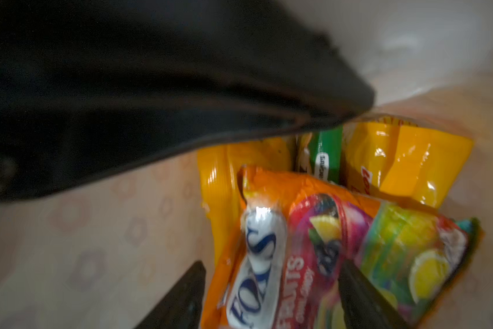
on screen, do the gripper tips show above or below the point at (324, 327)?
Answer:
above
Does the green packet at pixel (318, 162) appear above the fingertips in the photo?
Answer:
yes
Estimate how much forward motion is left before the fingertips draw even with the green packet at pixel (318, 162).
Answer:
4.9 centimeters
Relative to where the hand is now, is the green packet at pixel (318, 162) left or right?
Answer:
right
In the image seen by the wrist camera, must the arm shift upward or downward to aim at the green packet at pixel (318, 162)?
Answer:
up
